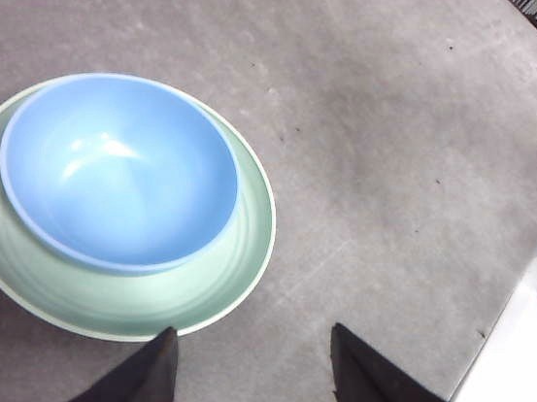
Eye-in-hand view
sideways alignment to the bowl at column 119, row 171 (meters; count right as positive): -0.100
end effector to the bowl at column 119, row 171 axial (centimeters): 21.1
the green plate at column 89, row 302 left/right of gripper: left
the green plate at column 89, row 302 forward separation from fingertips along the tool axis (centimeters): 12.9
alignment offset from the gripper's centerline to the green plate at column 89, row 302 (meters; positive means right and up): (-0.101, -0.061)
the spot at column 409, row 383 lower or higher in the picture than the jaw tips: lower
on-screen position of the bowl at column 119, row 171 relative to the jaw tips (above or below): above
